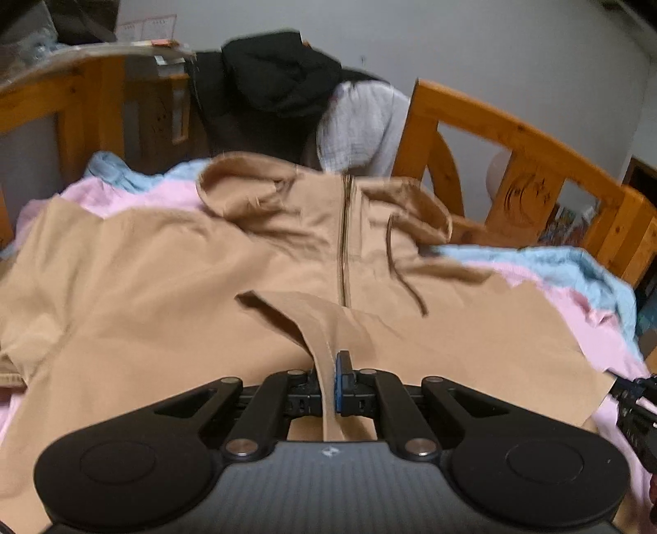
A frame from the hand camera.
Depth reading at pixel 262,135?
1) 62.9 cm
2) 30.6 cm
1

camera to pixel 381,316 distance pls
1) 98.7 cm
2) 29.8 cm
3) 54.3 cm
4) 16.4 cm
2

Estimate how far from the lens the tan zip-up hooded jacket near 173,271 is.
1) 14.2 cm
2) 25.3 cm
2

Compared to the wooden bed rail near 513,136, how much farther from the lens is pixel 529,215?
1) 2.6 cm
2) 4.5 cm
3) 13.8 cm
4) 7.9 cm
4

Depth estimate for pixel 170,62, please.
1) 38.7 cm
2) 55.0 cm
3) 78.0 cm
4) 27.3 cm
2

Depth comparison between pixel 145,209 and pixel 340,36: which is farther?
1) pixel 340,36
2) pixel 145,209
1

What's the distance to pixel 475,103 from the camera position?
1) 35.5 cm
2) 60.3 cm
1

